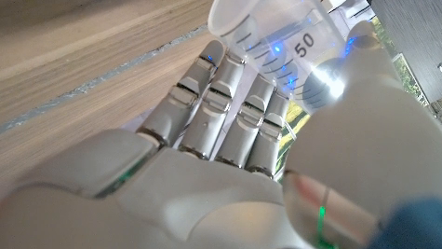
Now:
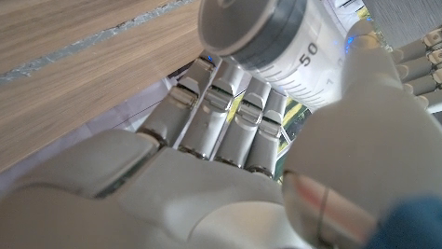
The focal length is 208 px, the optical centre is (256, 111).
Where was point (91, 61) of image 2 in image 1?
[132, 77]
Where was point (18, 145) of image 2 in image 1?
[62, 149]
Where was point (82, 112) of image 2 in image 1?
[115, 120]
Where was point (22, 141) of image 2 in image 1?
[66, 145]
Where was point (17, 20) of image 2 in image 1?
[88, 52]
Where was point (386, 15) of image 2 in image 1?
[397, 22]
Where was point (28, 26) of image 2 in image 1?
[94, 55]
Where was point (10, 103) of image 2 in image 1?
[67, 115]
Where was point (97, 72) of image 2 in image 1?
[134, 86]
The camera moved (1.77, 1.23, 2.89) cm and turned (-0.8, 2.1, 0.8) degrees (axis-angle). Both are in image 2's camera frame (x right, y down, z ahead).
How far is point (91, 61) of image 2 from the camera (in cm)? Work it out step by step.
Same point in image 1: (132, 77)
Lens distortion: small
Without the rotation = (132, 77) rotated by (0.8, -2.1, -0.8) degrees = (121, 75)
Parallax in x = 121 - 91 = 30 px
Pixels from centre = 121 - 256 = -135 px
Depth = (focal length · move right - pixels from centre · move ahead) / parallax = (208 · 1.77 - (-135) · 2.89) / 30 = (368.16 - (-390.15)) / 30 = 758.31 / 30 = 25.3 cm
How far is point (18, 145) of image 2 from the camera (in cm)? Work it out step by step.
Same point in image 1: (62, 149)
Lens distortion: small
Without the rotation = (62, 149) rotated by (0.8, -2.1, -0.8) degrees = (48, 150)
Parallax in x = 48 - 18 = 30 px
Pixels from centre = 48 - 256 = -208 px
Depth = (focal length · move right - pixels from centre · move ahead) / parallax = (208 · 1.77 - (-208) · 2.89) / 30 = (368.16 - (-601.12)) / 30 = 969.28 / 30 = 32.3 cm
